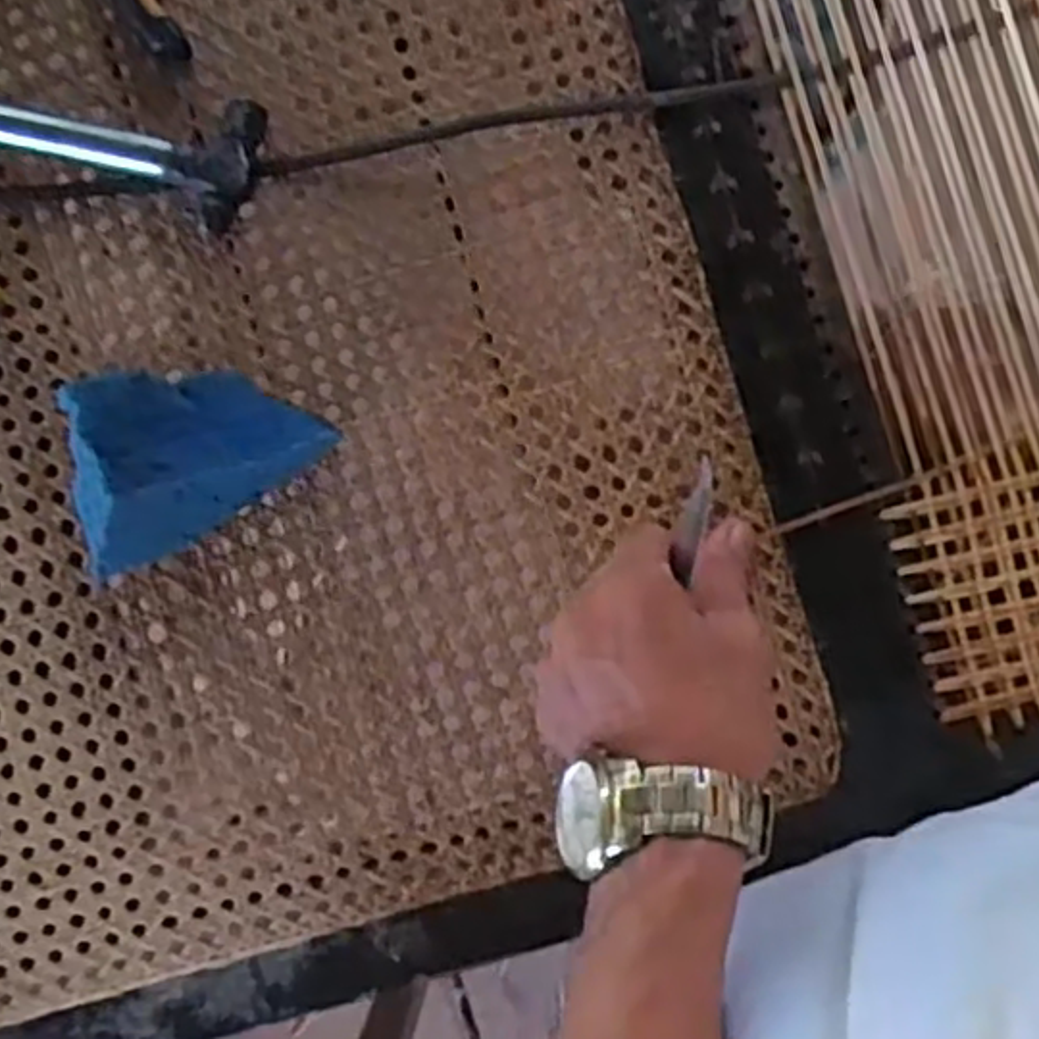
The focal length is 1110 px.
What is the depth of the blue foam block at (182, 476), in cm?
45.7
